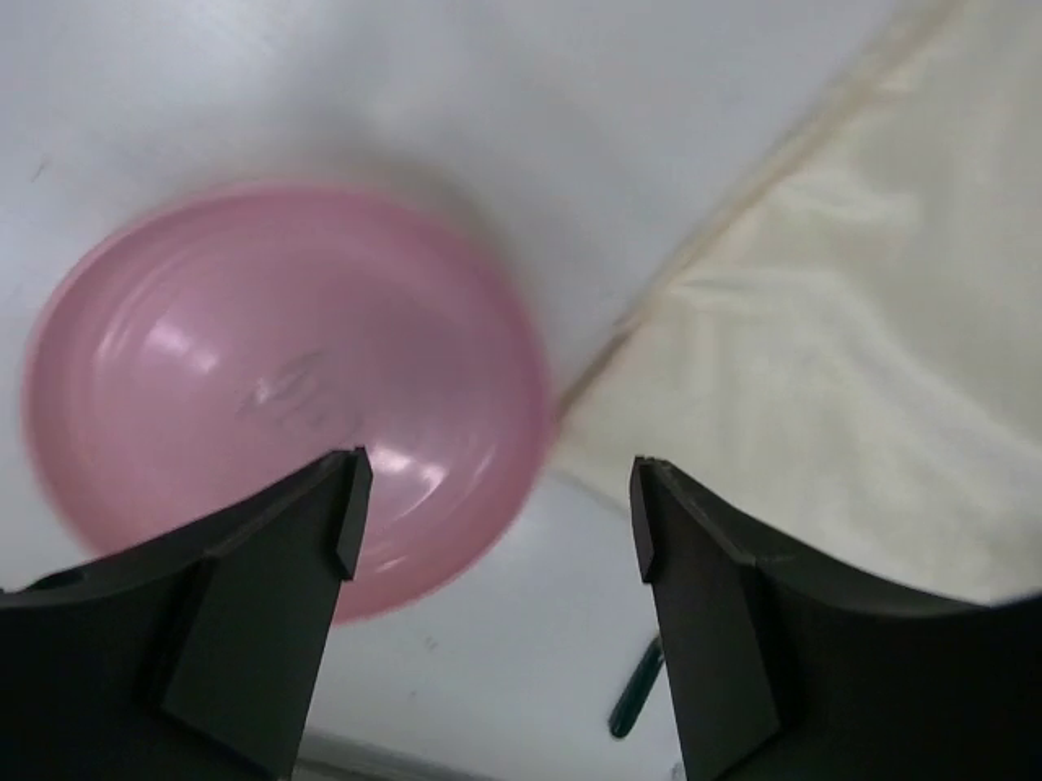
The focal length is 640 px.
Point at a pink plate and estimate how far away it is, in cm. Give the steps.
Position in the image: (266, 326)
Opposite edges: (42, 318), (540, 460)
Size in pixels = √((540 - 42)² + (460 - 318)²) = 518 px
Real size ≈ 20.5 cm
Distance from the camera = focal length · real size / size in pixels = 640 · 20.5 / 518 = 25.3 cm
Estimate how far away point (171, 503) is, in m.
0.27
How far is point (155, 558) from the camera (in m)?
0.08
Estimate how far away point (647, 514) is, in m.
0.14
